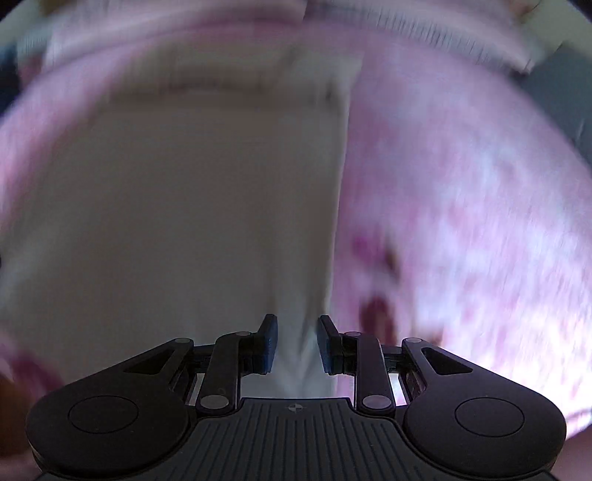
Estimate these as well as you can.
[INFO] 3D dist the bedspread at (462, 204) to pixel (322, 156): 16.6 cm
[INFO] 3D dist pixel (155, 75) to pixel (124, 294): 39.9 cm
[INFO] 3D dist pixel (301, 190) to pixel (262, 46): 37.2 cm
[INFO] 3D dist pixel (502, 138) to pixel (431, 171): 23.2 cm
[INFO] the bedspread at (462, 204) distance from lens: 26.5 cm
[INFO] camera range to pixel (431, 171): 28.4 cm
